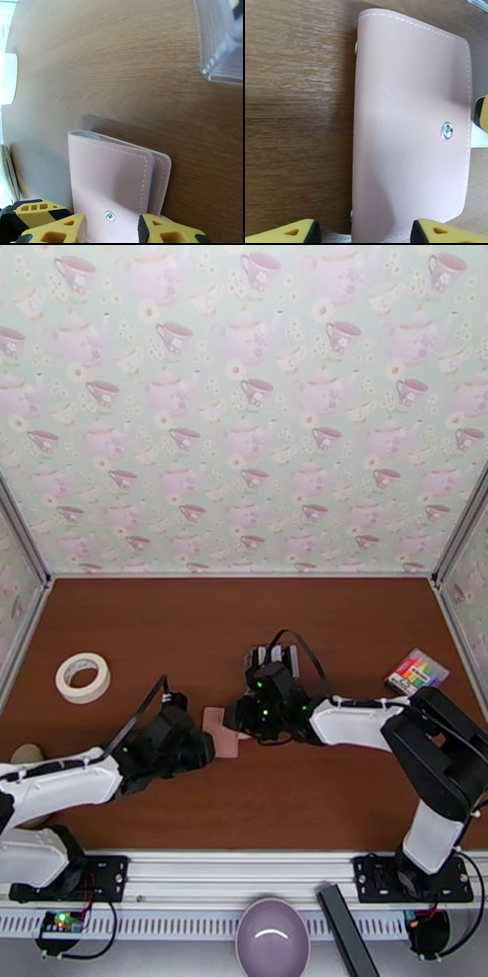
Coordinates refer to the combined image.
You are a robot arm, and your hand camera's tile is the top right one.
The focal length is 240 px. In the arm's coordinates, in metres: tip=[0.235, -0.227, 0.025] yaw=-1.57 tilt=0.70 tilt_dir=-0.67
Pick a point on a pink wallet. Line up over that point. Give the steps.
Pink wallet: pixel (408, 127)
Spot straight below the gripper: (373, 223)
Error right in the picture ≈ 0.016 m
Error up in the picture ≈ 0.041 m
Picture right, in the arm's axes = (cos(yaw), sin(yaw)) = (cos(-1.57), sin(-1.57)) = (0.001, -1.000)
Picture up, in the arm's axes = (-sin(yaw), cos(yaw)) = (1.000, 0.001)
Move = error right × picture right + error up × picture up = 0.016 × (0.001, -1.000) + 0.041 × (1.000, 0.001) = (0.041, -0.016) m
Goal = tip + move = (0.235, -0.227) + (0.041, -0.016) = (0.276, -0.243) m
Length of the move = √(0.041² + (-0.016)²) = 0.044 m
Already lined up (within 0.02 m)? 0.044 ≥ 0.02, so no
